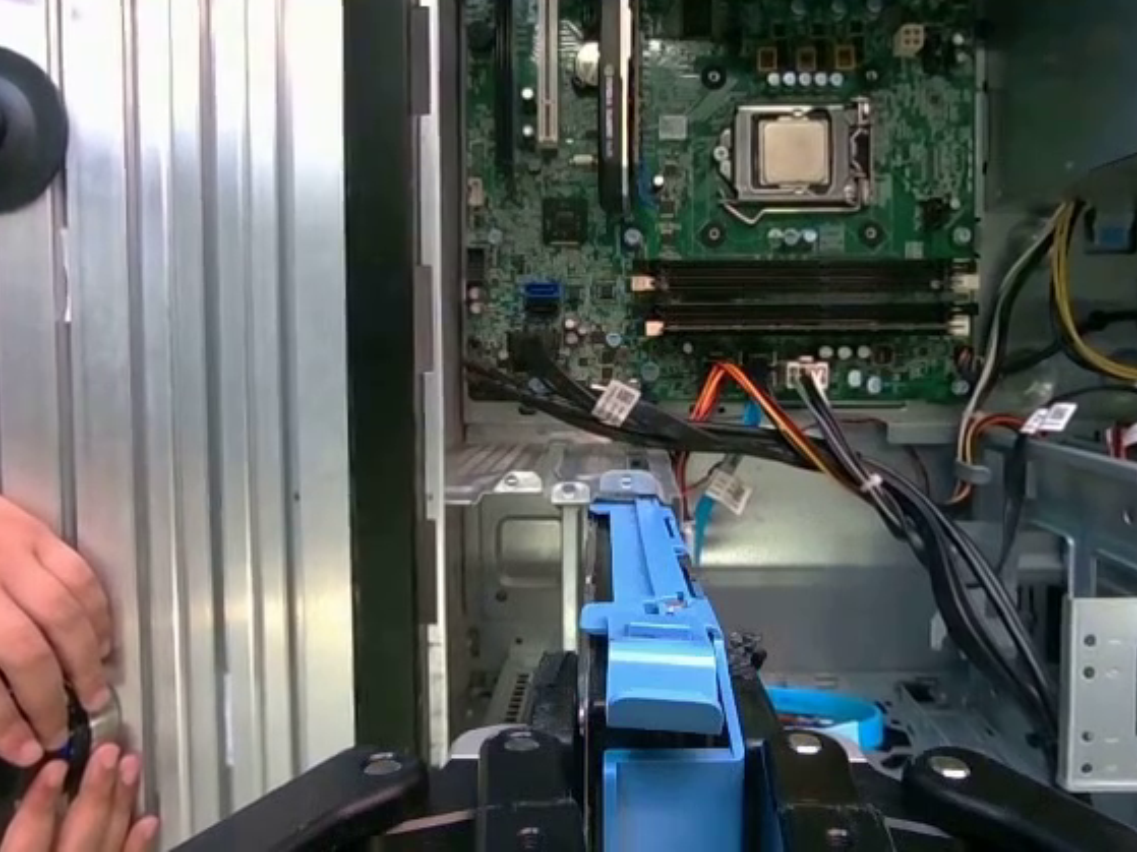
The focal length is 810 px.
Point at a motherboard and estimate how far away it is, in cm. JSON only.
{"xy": [723, 110], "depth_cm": 38.1}
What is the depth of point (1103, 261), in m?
0.390
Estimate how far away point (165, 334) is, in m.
0.411
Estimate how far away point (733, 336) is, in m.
0.380
